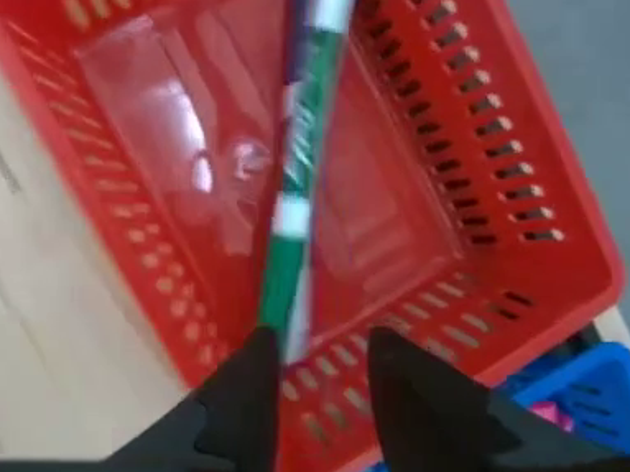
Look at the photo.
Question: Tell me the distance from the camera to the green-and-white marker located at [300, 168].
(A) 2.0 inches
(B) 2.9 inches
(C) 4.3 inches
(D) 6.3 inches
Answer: D

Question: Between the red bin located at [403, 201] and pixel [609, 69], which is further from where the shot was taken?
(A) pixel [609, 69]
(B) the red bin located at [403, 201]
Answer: A

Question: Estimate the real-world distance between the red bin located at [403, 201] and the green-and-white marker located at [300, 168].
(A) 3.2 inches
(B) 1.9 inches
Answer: B

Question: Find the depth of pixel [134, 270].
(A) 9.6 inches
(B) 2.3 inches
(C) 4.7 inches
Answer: C

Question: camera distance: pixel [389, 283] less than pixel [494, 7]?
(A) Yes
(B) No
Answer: B

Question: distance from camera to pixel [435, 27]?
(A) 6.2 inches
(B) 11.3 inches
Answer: A

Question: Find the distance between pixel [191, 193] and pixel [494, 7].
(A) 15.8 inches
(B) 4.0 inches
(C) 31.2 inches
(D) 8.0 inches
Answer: B

